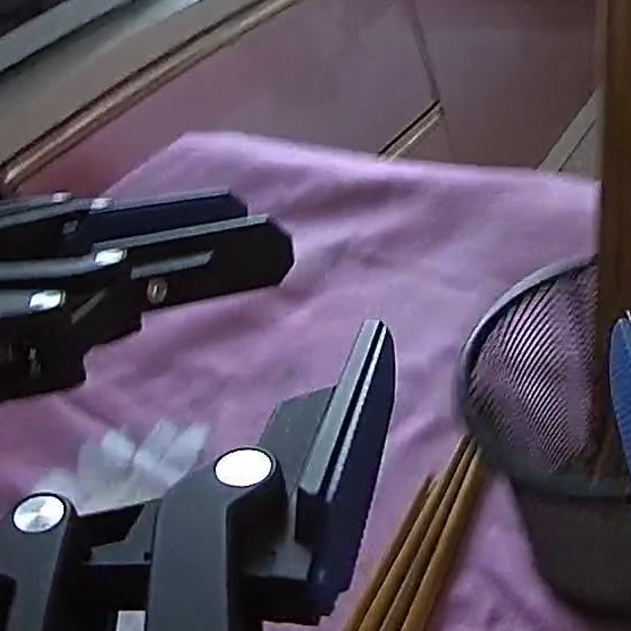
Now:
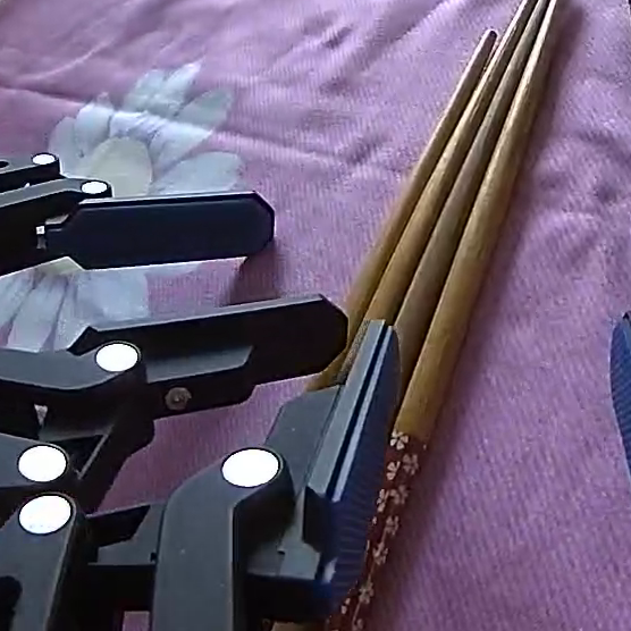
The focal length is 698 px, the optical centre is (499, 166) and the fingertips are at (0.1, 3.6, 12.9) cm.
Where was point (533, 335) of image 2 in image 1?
out of view
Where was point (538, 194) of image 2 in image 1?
[449, 613]
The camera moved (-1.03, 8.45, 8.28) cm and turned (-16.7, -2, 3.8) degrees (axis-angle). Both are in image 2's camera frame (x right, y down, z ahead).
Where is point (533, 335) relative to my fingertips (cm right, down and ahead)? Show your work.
In image 1: out of view, so can't triangulate
Depth by eye ≈ 14.1 cm
Right of the camera = (x - centre x) * depth / focal length = (533 - 499) * 14.1 / 698 = 0.7 cm
Down from the camera = (y - centre y) * depth / focal length = (335 - 166) * 14.1 / 698 = 3.4 cm
From the fingertips = (right, down, depth) - fingertips = (0.7, 3.4, 14.1) - (0.1, 3.6, 12.9) = (0.6, -0.2, 1.2) cm
Would closing now pinch that exact spot? maybe
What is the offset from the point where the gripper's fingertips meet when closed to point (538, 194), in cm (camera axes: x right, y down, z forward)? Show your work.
In image 1: (449, 613)
Lens distortion: too large to triangulate
Depth by eye ≈ 16.5 cm
Right of the camera = (x - centre x) * depth / focal length = (538 - 499) * 16.5 / 698 = 0.9 cm
Down from the camera = (y - centre y) * depth / focal length = (194 - 166) * 16.5 / 698 = 0.7 cm
From the fingertips = (right, down, depth) - fingertips = (0.9, 0.7, 16.5) - (0.1, 3.6, 12.9) = (0.8, -2.9, 3.6) cm
Would closing now pinch that exact spot? no
